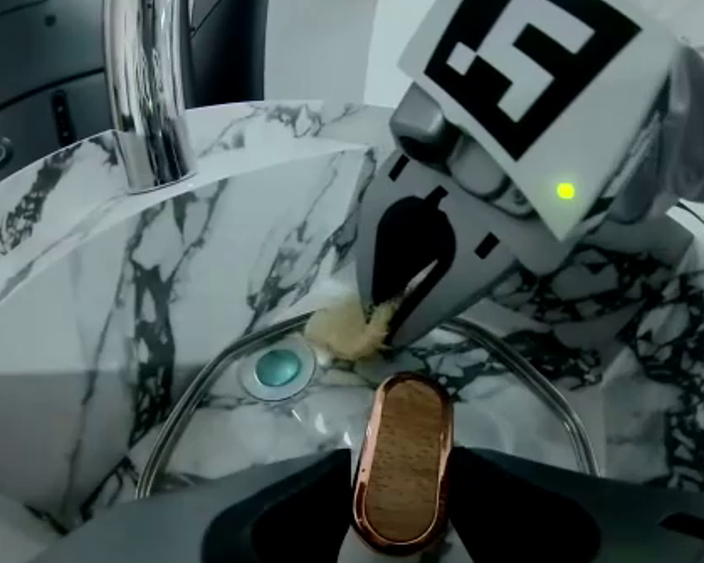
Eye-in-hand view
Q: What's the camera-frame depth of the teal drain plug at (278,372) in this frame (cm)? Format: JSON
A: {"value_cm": 19.1}
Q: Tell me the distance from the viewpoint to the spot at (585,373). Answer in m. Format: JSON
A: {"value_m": 0.177}
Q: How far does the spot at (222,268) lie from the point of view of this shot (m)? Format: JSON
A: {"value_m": 0.172}
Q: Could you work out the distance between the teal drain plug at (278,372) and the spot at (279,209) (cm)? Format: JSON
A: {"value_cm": 12.5}
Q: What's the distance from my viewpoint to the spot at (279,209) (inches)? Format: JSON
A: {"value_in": 7.7}
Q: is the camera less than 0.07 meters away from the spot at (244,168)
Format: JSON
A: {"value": false}
